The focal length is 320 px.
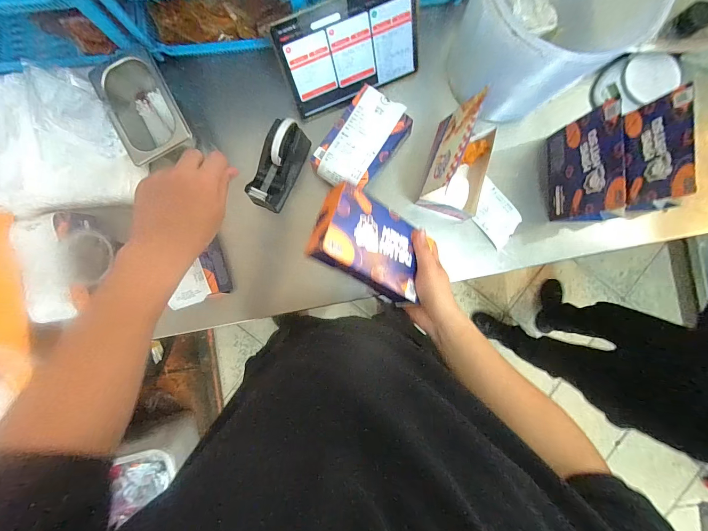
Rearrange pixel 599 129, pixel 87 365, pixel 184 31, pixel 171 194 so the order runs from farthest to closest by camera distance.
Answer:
1. pixel 184 31
2. pixel 599 129
3. pixel 171 194
4. pixel 87 365

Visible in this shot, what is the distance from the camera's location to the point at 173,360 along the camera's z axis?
4.660ft

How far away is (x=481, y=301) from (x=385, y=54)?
1.265 metres

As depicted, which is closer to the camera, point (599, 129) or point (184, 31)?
point (599, 129)

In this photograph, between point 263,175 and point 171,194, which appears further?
point 263,175

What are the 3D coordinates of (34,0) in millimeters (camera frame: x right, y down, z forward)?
(-457, -379, 452)

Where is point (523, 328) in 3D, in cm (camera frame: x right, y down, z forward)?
(80.0, 29.6, 149.7)

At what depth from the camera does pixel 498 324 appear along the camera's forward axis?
1512 millimetres

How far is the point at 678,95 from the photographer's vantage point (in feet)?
1.640

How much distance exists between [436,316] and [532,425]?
167 mm

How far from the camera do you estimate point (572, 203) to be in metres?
0.583

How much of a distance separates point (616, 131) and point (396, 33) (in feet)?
1.289

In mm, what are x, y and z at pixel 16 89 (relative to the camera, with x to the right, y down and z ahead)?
(-595, -310, 558)

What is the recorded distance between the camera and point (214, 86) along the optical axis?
641 mm

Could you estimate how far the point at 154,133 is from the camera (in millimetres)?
620

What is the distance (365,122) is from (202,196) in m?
0.348

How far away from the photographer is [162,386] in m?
1.437

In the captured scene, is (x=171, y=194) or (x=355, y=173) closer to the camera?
(x=171, y=194)

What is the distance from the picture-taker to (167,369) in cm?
142.6

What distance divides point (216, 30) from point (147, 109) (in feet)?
0.646

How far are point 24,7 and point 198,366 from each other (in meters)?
1.298

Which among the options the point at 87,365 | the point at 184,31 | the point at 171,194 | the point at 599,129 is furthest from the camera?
the point at 184,31

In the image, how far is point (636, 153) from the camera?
0.565 meters
